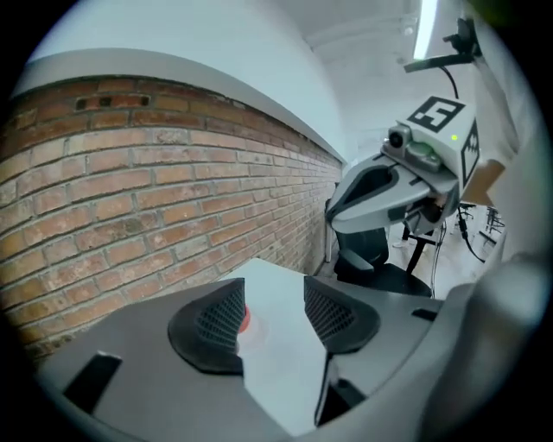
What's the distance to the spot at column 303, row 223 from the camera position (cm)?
102.5
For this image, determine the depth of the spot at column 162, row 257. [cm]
29.6
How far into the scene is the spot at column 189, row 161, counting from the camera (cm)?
34.1
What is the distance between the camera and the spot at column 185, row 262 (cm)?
35.2
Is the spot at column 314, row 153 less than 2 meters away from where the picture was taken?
yep
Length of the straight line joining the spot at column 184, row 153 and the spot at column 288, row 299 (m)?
0.539
